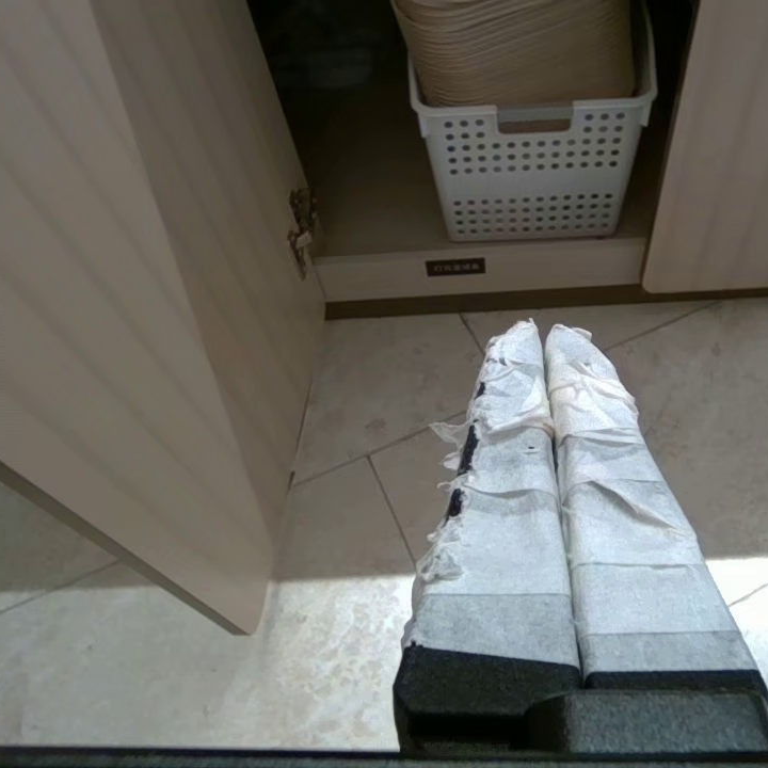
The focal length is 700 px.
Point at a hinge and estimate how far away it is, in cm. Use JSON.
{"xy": [300, 198], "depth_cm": 78.9}
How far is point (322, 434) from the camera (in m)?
0.845
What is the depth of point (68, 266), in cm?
41.4
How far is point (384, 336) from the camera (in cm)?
92.0
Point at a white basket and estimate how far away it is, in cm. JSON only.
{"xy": [528, 185], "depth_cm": 81.6}
